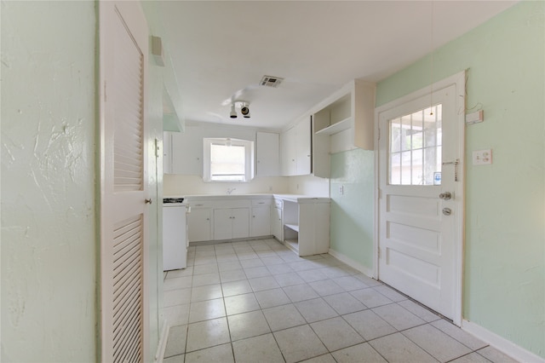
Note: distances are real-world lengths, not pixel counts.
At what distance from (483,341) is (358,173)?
1.90 meters

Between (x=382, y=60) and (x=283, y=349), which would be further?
(x=382, y=60)

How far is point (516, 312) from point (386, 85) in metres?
2.27

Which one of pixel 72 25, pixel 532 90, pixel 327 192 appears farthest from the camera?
pixel 327 192

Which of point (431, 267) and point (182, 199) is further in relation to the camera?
point (182, 199)

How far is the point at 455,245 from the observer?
1855mm

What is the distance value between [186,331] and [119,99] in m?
1.79

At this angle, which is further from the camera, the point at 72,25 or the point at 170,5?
the point at 170,5

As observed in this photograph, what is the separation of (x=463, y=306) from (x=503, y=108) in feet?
5.07

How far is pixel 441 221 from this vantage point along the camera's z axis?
197cm

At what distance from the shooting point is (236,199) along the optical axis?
14.2 feet

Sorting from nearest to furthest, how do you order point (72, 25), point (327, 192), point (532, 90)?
point (72, 25) < point (532, 90) < point (327, 192)

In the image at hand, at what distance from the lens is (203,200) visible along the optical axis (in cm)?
411

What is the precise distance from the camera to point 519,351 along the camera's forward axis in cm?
148

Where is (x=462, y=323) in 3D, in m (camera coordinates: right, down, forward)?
(1.54, 1.15, 1.79)

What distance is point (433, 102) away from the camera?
2029 millimetres

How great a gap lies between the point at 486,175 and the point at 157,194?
2.41 metres

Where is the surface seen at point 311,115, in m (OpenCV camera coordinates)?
(0.64, -1.09, 3.67)

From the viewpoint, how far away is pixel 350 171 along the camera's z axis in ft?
10.3

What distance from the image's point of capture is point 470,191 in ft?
5.78

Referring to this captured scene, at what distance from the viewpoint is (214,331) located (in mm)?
1768

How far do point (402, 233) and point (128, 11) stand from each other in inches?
107

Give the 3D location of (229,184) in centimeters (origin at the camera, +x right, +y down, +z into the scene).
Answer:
(-95, 7, 491)
